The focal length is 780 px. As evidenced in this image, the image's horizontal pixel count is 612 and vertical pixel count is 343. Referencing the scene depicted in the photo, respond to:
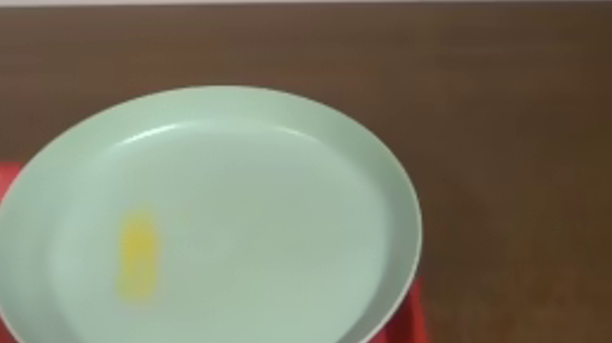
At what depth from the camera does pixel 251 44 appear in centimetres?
55.2

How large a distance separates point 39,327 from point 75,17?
1.112ft

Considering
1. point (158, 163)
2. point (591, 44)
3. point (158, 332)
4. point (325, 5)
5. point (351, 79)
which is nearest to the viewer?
point (158, 332)

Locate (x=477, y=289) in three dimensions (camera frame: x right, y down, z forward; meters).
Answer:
(0.075, 0.051, 0.351)

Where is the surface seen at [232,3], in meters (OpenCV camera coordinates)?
(-0.060, -0.135, 0.609)

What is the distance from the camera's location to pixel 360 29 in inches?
22.50

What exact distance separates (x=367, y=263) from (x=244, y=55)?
24.2 cm

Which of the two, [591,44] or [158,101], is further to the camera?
[591,44]

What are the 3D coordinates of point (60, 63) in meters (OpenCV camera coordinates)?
(-0.171, -0.075, 0.526)

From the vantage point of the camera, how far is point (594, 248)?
1.231 feet

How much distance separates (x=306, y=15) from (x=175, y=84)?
0.462 feet

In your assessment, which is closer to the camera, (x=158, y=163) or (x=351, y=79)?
(x=158, y=163)

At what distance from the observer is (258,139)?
400mm

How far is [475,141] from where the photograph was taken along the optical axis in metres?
0.449

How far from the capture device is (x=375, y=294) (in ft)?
1.064

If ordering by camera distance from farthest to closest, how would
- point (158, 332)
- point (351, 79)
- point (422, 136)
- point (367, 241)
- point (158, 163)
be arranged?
point (351, 79)
point (422, 136)
point (158, 163)
point (367, 241)
point (158, 332)

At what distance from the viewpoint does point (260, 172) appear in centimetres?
38.5

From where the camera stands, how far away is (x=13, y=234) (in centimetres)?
34.0

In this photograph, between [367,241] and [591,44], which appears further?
[591,44]

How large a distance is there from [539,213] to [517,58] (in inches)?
6.78

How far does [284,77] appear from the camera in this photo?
511 mm

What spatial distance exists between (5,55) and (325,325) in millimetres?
342

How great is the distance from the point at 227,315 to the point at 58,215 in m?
0.098
